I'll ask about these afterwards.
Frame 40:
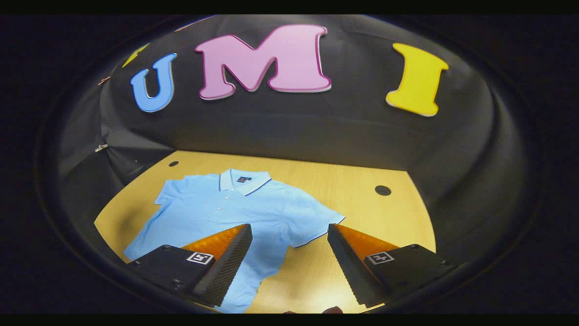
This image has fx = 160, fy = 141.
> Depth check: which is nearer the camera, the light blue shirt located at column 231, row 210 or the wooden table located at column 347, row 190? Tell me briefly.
The light blue shirt, it seems.
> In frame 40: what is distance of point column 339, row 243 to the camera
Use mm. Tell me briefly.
Around 112 millimetres.
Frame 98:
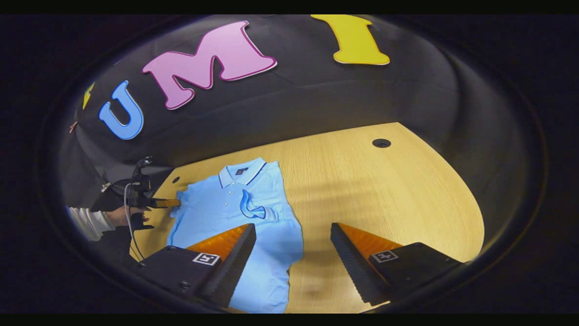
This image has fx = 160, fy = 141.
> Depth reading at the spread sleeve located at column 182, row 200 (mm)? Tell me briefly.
Maybe 453 millimetres.
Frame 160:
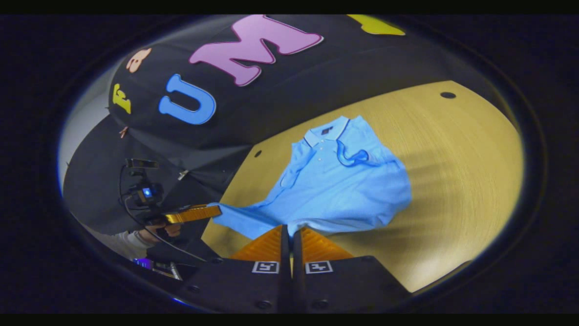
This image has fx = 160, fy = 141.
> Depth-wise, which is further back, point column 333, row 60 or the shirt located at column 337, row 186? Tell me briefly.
Farther: point column 333, row 60
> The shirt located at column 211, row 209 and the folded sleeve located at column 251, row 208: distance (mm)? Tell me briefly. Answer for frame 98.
Close to 141 millimetres.
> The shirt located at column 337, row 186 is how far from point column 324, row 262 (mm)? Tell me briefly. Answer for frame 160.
Around 264 millimetres, point to point.
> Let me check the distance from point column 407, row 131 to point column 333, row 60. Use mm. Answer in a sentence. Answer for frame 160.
My estimate is 320 millimetres.
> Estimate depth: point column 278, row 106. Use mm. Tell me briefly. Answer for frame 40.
Looks like 417 millimetres.
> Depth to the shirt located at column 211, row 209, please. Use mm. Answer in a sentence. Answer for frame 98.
The camera is 388 millimetres from the shirt located at column 211, row 209.
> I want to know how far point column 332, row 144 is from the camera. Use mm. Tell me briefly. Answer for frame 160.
431 millimetres, roughly.
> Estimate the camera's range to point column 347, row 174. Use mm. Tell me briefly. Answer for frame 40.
Maybe 554 millimetres.
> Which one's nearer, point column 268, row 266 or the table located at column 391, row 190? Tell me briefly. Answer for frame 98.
Looks like point column 268, row 266.
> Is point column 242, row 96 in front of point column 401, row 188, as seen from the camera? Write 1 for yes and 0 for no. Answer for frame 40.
1
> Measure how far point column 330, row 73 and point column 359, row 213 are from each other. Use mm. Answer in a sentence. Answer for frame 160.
I get 472 millimetres.
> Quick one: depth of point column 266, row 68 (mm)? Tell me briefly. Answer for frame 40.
328 millimetres, roughly.
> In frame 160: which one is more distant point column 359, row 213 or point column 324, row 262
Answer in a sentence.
Point column 359, row 213 is the farther one.
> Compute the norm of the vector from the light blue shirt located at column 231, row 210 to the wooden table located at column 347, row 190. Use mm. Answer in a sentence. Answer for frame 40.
It comes to 368 millimetres.
